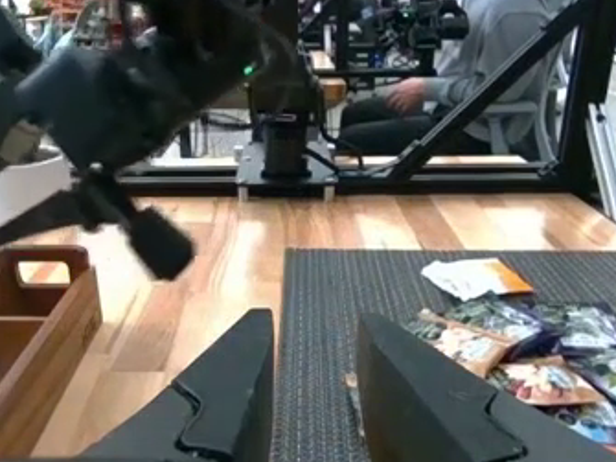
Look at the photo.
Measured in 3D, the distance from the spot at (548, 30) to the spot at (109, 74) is 556 mm.
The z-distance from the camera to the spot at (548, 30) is 695 mm.
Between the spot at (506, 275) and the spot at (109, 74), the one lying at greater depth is the spot at (506, 275).
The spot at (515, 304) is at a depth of 491 mm.
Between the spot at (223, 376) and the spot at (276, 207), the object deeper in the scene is the spot at (276, 207).
